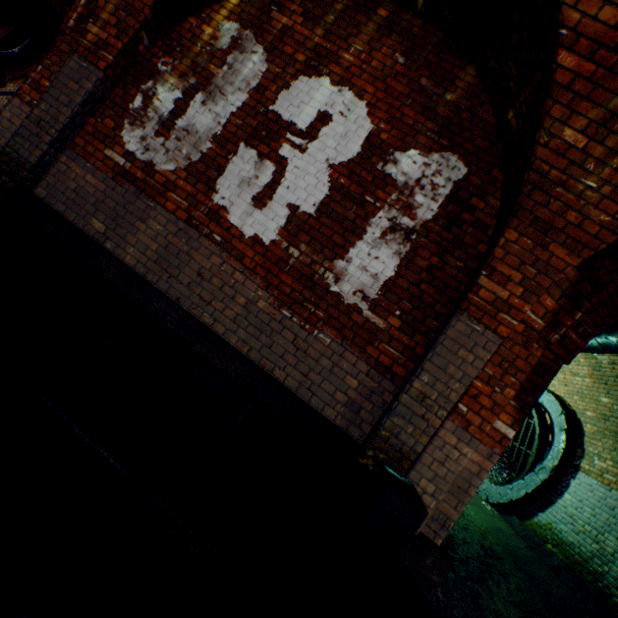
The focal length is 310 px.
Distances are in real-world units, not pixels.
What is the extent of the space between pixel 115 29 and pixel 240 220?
8.38ft

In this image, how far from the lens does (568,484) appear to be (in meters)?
6.68

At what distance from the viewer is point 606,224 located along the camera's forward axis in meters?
2.61

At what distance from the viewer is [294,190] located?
337 centimetres

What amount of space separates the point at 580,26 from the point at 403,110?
1451mm

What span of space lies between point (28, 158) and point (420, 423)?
495 cm

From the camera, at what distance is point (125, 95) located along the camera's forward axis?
145 inches

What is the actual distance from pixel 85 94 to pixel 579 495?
10.4 metres

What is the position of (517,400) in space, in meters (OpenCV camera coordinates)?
(1.99, 0.88, 2.99)

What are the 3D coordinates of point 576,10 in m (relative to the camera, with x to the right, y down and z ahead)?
(1.90, -2.12, 2.22)

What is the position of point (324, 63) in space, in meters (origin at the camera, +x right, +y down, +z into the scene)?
(0.18, -2.72, 3.49)

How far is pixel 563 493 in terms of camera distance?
6.66 meters

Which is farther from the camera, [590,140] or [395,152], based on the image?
[395,152]

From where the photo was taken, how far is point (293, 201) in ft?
11.0

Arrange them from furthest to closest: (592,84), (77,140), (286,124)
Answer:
(77,140), (286,124), (592,84)

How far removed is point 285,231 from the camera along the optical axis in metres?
3.33

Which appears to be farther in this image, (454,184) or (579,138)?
(454,184)

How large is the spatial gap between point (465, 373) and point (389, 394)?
710 millimetres

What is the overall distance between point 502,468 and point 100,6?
1181 centimetres

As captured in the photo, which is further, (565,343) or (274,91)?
(274,91)

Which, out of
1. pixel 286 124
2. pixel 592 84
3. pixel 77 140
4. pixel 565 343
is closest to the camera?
pixel 592 84

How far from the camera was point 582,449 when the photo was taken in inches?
270

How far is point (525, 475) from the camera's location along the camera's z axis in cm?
748
